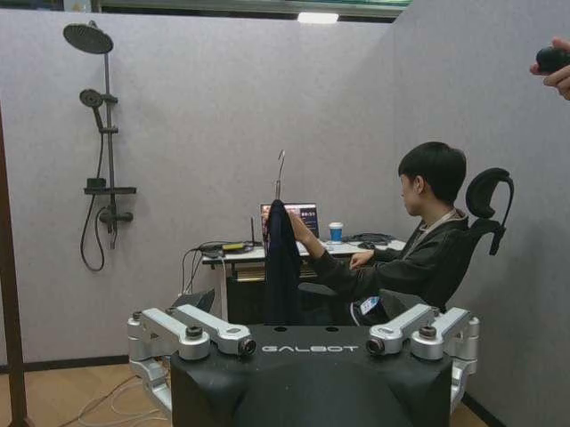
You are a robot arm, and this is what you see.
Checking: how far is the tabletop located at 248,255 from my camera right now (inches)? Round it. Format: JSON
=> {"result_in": 71}
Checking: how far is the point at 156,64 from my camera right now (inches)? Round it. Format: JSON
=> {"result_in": 84}
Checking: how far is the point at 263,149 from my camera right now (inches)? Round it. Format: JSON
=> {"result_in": 88}
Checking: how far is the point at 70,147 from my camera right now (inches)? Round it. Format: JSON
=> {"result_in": 82}
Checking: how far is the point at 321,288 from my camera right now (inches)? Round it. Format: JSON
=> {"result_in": 48}
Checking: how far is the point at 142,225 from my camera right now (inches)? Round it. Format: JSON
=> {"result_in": 85}
